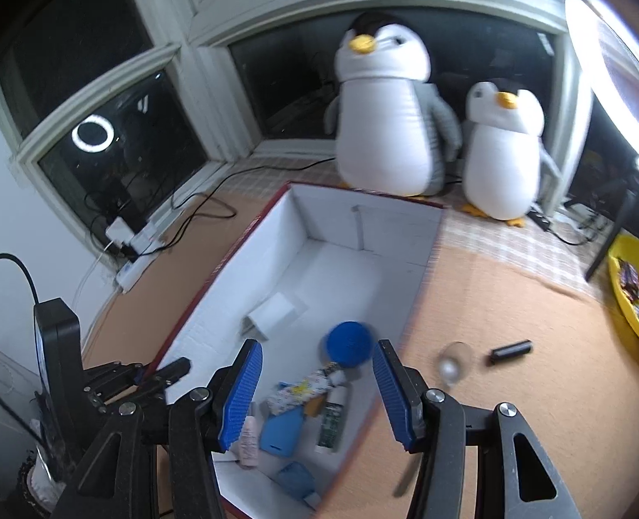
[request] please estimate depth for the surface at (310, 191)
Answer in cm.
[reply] About 30.2 cm
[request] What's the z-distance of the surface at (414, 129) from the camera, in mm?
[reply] About 301 mm
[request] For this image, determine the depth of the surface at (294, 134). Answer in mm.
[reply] About 584 mm
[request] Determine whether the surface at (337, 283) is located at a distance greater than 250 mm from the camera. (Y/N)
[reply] Y
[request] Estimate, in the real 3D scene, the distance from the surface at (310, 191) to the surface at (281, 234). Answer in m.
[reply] About 0.066 m
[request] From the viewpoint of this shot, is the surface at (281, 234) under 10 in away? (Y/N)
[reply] N
